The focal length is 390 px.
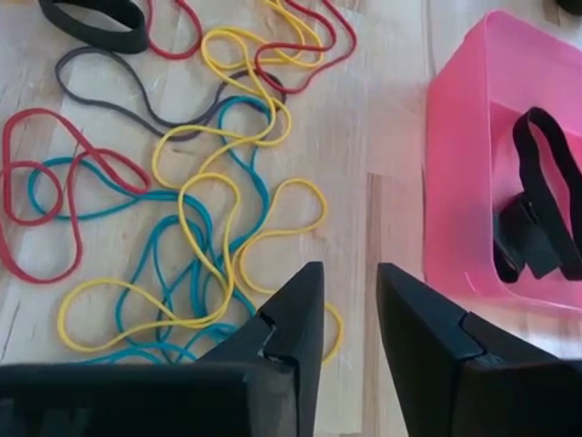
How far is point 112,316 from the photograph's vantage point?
0.632 ft

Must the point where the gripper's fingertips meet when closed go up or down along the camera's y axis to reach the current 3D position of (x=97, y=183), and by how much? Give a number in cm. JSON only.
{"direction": "up", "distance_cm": 3.5}

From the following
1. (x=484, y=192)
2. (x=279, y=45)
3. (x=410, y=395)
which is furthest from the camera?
(x=279, y=45)

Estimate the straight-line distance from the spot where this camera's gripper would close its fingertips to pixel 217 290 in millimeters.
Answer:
118

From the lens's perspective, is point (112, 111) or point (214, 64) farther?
point (214, 64)

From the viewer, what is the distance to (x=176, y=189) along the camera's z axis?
0.217 metres

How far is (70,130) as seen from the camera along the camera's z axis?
20.7 cm

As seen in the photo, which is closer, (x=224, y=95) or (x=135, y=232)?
(x=135, y=232)

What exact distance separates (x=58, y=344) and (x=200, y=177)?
102 millimetres

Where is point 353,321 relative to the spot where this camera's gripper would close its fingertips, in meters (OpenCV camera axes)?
(0.018, 0.042, 0.121)

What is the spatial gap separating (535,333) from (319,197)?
0.183m

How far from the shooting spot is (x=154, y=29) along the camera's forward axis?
0.237 m

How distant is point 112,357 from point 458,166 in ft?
0.693

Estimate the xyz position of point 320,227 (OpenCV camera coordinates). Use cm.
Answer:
(1.8, 0.5, 23.8)

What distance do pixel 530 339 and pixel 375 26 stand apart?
25.5cm

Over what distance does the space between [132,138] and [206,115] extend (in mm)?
42

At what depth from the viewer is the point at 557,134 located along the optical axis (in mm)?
312

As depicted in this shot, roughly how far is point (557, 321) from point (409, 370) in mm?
264

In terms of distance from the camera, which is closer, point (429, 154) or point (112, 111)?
point (112, 111)

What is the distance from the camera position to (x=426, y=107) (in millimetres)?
290

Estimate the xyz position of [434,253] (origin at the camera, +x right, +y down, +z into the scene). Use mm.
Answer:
(91, 22, 244)

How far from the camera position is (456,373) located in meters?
0.061

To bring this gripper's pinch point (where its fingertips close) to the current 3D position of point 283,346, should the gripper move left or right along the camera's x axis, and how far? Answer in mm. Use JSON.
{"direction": "left", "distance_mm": 20}

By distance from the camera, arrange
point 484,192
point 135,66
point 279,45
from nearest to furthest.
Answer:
1. point 484,192
2. point 135,66
3. point 279,45

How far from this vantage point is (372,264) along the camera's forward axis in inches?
9.56

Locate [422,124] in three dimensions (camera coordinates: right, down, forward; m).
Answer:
(0.097, -0.069, 0.285)

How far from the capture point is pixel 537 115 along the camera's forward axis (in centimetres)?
31.0
